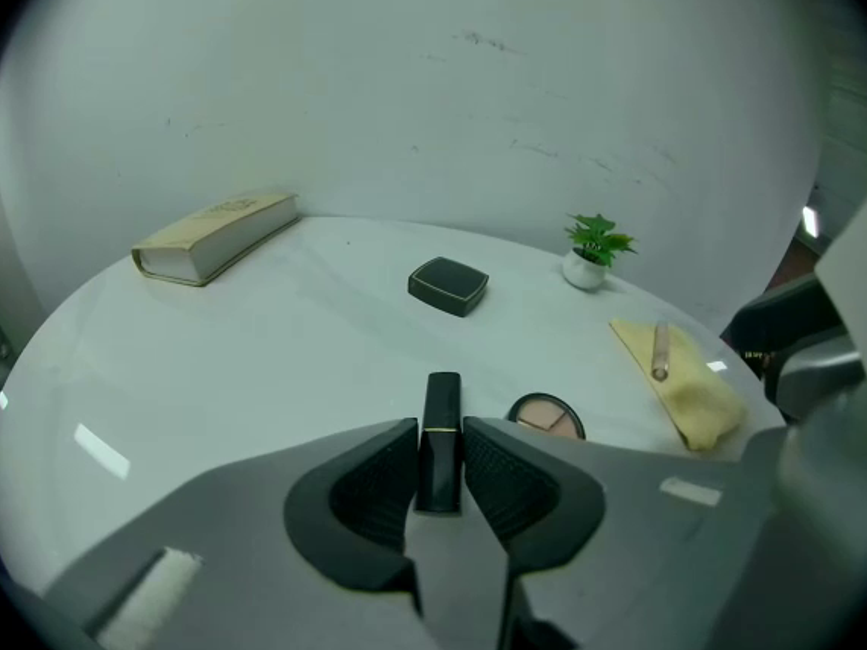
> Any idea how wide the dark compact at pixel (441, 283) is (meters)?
About 0.067 meters across.
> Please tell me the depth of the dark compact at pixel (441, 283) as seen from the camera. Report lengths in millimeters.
About 213 millimeters from the camera.
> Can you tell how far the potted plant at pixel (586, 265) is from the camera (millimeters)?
268 millimeters.
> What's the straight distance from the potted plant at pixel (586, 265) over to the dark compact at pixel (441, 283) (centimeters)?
Close to 20.0 centimeters.
